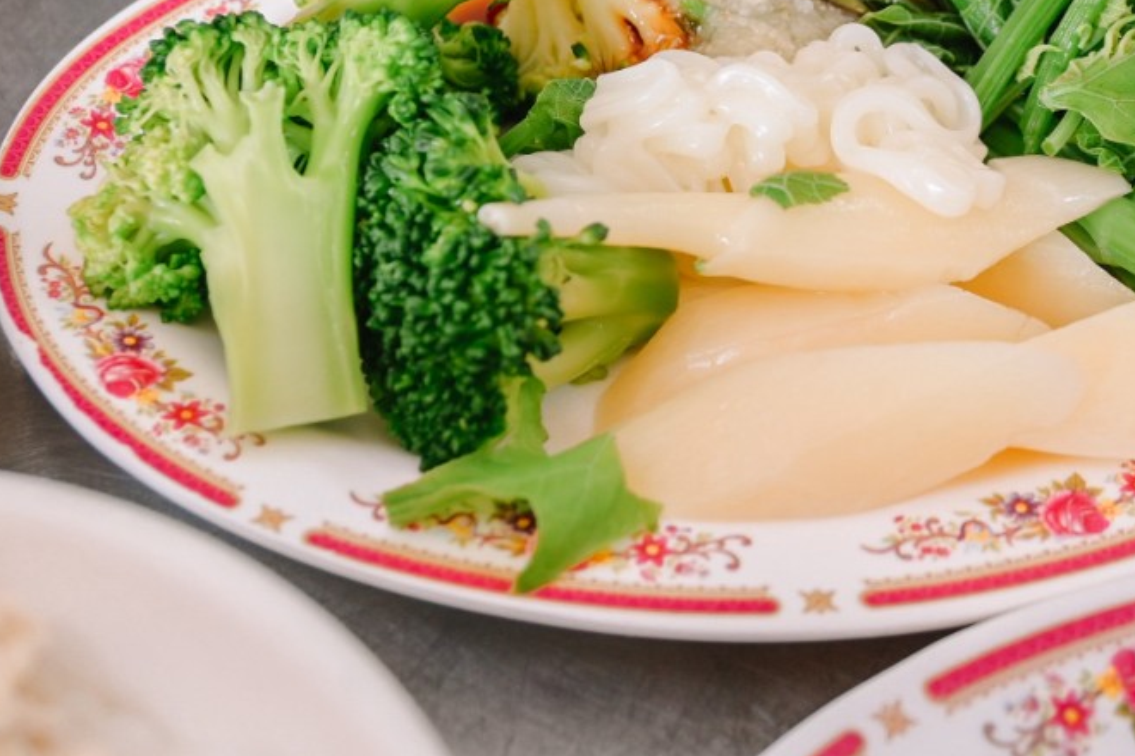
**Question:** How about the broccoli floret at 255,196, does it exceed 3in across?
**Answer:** No.

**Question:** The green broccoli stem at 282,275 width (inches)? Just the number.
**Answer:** 0.9

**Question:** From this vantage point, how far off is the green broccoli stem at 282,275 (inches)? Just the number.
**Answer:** 14.4

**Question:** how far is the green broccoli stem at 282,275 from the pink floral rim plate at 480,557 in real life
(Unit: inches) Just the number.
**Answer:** 2.4

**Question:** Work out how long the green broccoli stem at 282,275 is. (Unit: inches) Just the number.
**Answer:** 2.2

